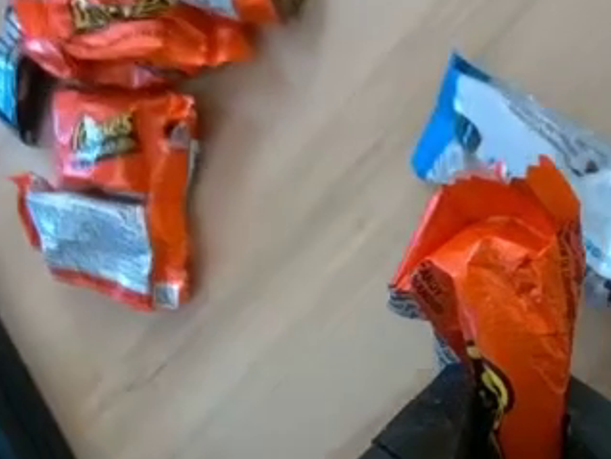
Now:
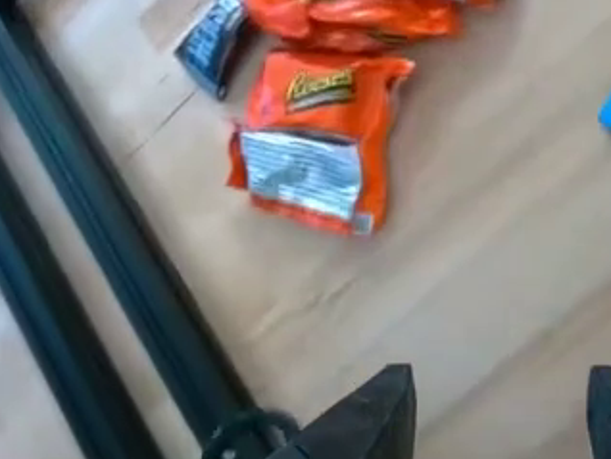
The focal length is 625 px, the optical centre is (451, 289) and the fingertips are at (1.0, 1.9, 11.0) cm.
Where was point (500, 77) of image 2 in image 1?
[304, 108]
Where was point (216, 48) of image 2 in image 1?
[6, 89]
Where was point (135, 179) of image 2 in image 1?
out of view
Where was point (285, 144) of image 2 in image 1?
[69, 209]
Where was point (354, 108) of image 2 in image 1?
[138, 160]
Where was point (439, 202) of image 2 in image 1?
[247, 269]
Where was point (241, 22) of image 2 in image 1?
[22, 57]
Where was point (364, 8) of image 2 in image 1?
[130, 38]
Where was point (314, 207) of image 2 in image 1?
[110, 279]
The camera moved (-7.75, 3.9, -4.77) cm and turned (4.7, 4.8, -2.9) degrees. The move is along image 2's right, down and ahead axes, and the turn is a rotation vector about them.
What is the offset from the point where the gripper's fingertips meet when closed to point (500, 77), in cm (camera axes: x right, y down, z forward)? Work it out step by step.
Match in image 1: (304, 108)
Lens distortion: small
Without the rotation = (304, 108) rotated by (-4.7, -4.8, 2.9) degrees = (259, 150)
Shift in x = 259 - 500 = -241 px
Pixels from centre = 259 - 451 = -192 px
Depth = (focal length * move right - pixels from centre * move ahead) / shift = (625 * (-7.75) - (-192) * (-4.77)) / (-241) = (-4843.75 - 915.84) / (-241) = -5759.59 / (-241) = 23.9 cm
Right of the camera = (x - centre x) * depth / focal length = (500 - 451) * 23.9 / 625 = 1.9 cm
Down from the camera = (y - centre y) * depth / focal length = (77 - 289) * 23.9 / 625 = -8.1 cm
From the fingertips = (right, down, depth) - fingertips = (1.9, -8.1, 23.9) - (1.0, 1.9, 11.0) = (0.9, -10.0, 12.9) cm
Between the fingers? no
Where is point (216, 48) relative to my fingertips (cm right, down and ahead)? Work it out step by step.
Match in image 1: (6, 89)
Lens distortion: small
Without the rotation = (6, 89) rotated by (-4.7, -4.8, 2.9) degrees = (-55, 109)
Shift in x = -55 - 216 = -271 px
Pixels from centre = -55 - 451 = -506 px
Depth = (focal length * move right - pixels from centre * move ahead) / shift = (625 * (-7.75) - (-506) * (-4.77)) / (-271) = (-4843.75 - 2413.62) / (-271) = -7257.37 / (-271) = 26.8 cm
Right of the camera = (x - centre x) * depth / focal length = (216 - 451) * 26.8 / 625 = -10.1 cm
Down from the camera = (y - centre y) * depth / focal length = (48 - 289) * 26.8 / 625 = -10.3 cm
From the fingertips = (right, down, depth) - fingertips = (-10.1, -10.3, 26.8) - (1.0, 1.9, 11.0) = (-11.1, -12.2, 15.8) cm
Between the fingers? no
